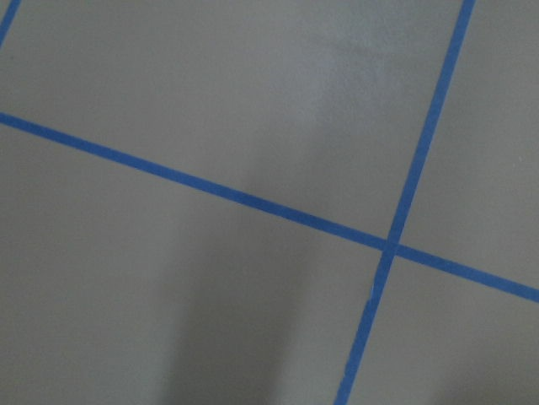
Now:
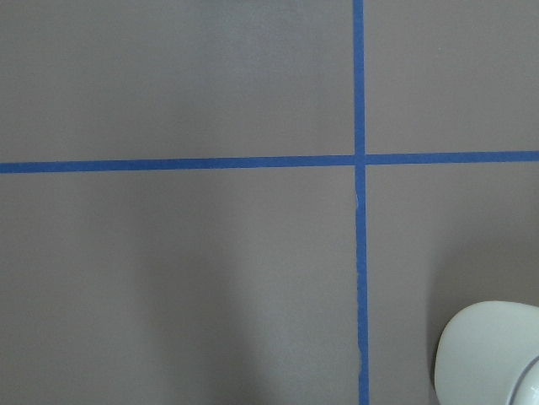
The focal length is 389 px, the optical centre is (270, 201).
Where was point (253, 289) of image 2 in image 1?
[222, 346]
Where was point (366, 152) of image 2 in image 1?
[400, 241]
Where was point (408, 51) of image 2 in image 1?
[483, 151]
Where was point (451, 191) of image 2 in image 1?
[485, 321]
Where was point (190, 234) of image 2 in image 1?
[180, 259]
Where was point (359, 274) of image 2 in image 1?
[345, 376]
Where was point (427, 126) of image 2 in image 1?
[479, 239]
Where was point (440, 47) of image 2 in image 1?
[520, 158]
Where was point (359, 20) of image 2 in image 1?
[438, 101]
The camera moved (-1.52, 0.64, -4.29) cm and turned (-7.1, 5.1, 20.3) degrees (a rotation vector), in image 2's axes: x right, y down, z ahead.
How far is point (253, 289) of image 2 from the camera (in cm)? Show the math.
Same point in image 1: (222, 346)
Lens distortion: small
Without the rotation = (222, 346) rotated by (7.1, -5.1, -20.3) degrees = (233, 308)
Disparity in x = 233 − 253 = -20 px
Pixels from centre = 233 − 270 = -37 px
Depth = (focal length × move right − pixels from centre × move ahead) ÷ disparity = (389 × (-1.52) − (-37) × (-4.29)) ÷ (-20) = (-591.28 − 158.73) ÷ (-20) = -750.01 ÷ (-20) = 37.5 cm
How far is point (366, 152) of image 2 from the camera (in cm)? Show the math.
Same point in image 1: (400, 241)
Lens distortion: small
Without the rotation = (400, 241) rotated by (7.1, -5.1, -20.3) degrees = (361, 153)
Disparity in x = 361 − 366 = -5 px, too small to triangulate
Depth by eye ≈ 37.5 cm
